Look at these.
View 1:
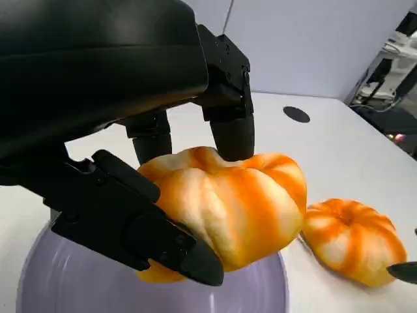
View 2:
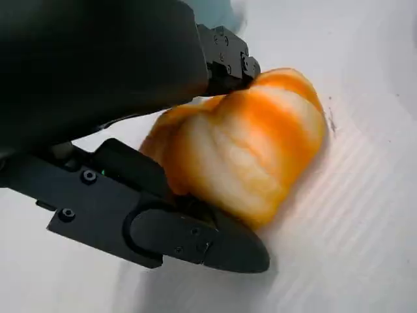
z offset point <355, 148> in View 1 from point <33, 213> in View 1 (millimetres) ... 221
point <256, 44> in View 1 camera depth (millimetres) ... 447
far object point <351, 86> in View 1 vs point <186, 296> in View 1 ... point <351, 86> in View 1
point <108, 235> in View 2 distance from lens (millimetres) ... 81
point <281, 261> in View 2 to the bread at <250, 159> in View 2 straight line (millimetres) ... 45
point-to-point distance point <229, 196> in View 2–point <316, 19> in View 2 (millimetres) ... 155
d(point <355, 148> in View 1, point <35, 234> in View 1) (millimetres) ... 473
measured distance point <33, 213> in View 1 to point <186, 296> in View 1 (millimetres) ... 155
